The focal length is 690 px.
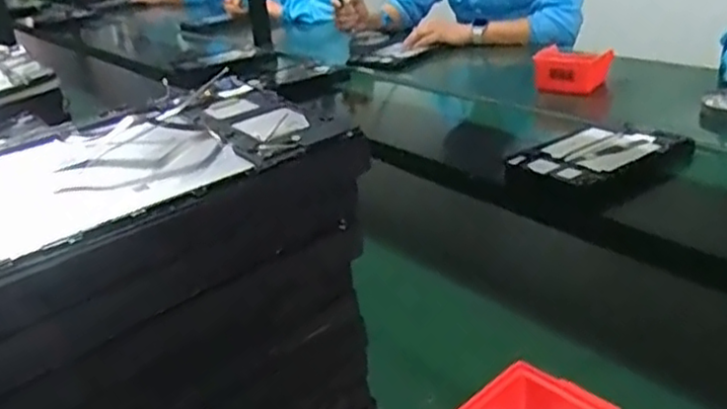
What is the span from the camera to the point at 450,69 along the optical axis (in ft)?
5.715

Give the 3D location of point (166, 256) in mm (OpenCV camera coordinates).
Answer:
(-94, 25, 329)

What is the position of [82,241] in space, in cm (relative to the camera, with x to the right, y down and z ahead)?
(-12.4, 1.6, 30.4)

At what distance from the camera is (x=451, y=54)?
1749 mm

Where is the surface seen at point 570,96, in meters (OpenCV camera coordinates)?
(0.395, -0.206, 1.316)

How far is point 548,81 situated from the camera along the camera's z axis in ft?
4.338

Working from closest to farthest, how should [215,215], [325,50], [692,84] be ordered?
[215,215] → [692,84] → [325,50]

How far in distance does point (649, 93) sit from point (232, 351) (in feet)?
4.083

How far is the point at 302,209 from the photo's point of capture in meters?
0.376

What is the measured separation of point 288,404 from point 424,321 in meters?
0.226

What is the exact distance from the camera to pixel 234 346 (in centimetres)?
38.5

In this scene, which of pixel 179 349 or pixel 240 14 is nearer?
pixel 179 349

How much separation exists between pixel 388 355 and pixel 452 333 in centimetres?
10.5

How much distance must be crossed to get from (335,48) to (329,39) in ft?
0.125

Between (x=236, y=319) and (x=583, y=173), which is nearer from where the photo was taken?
(x=236, y=319)

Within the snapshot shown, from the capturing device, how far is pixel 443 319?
0.658m

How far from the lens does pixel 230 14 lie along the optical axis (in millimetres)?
2366

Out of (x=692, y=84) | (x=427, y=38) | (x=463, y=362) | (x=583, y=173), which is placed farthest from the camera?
(x=427, y=38)

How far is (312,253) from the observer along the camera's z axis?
1.285 feet

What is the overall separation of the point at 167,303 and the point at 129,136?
10.8cm

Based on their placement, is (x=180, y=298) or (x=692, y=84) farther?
(x=692, y=84)

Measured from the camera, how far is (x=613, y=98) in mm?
1405

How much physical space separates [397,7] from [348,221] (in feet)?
5.341
